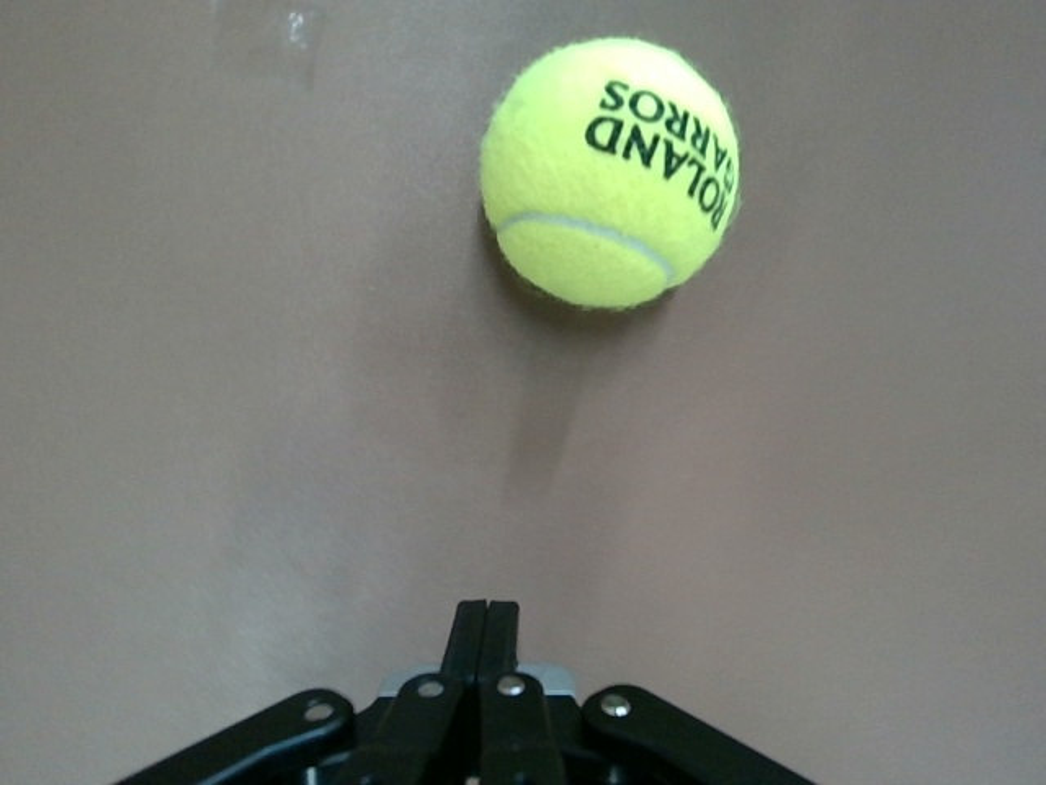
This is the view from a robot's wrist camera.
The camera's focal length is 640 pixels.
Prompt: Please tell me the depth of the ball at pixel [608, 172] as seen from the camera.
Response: 14.3 centimetres

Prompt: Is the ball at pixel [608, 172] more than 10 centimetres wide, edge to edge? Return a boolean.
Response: false

